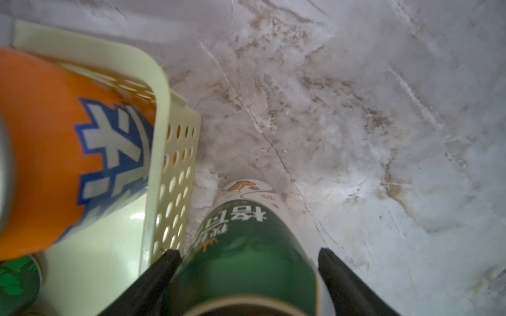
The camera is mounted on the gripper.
The left/right gap between the gripper fingers and the orange can measures 53 millimeters left.
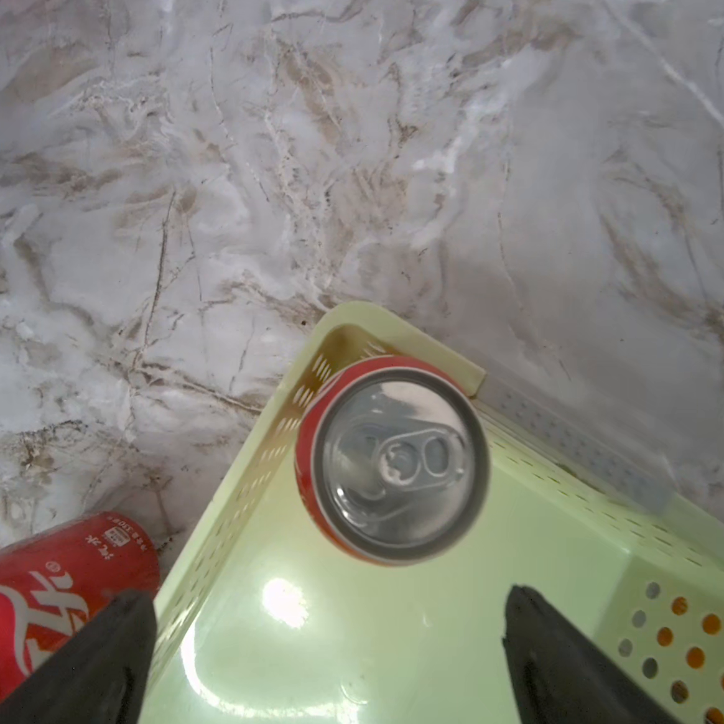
The left/right gap between the gripper fingers and the red cola can at <394, 468> measures 19 millimeters right.
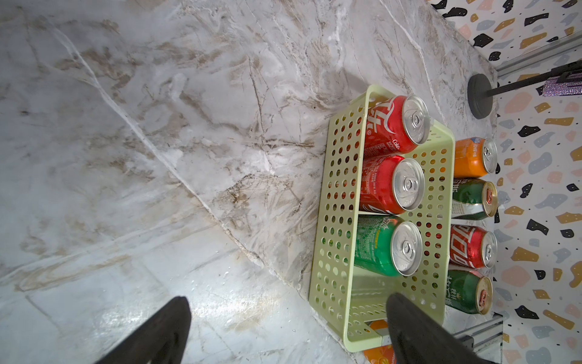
The left/right gap between the gripper fingers and the red cola can at <399, 119> measures 125 millimeters right.
